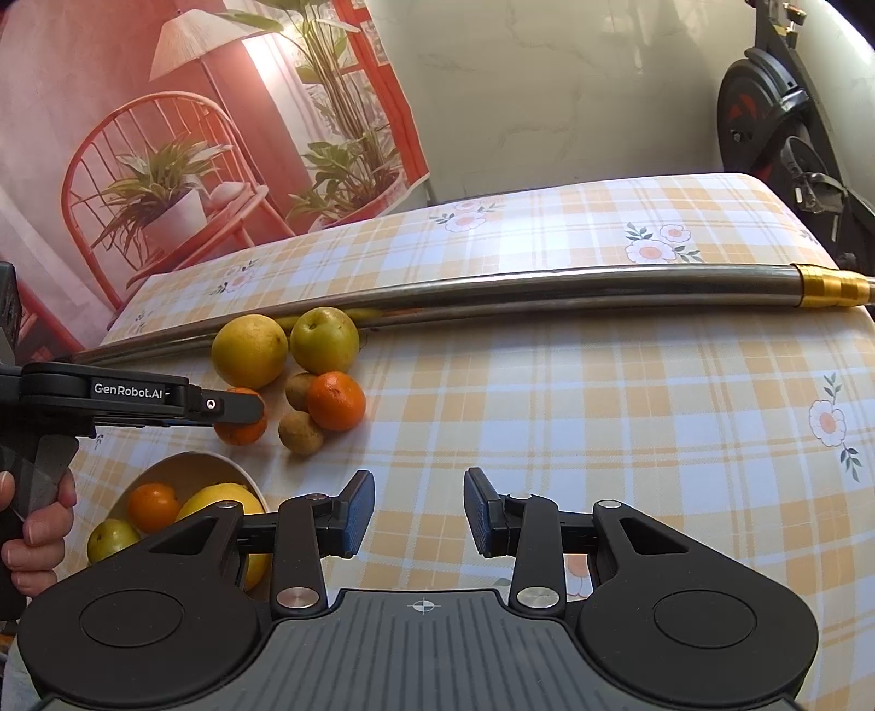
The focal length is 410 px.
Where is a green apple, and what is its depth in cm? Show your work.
Position in the image: (323, 342)
Opposite edges: (289, 344), (358, 337)
Apparent size = sqrt((358 - 289)^2 + (344 - 337)^2) = 69 px
Actual size: about 4.7 cm
Distance = focal length * actual size / apparent size = 410 * 4.7 / 69 = 27.9 cm
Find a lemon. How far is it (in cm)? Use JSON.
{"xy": [250, 349], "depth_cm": 26.9}
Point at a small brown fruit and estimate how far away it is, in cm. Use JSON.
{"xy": [302, 435], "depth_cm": 23.6}
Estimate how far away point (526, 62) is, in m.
0.90
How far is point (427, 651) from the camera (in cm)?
4.7
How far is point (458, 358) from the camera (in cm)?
25.8
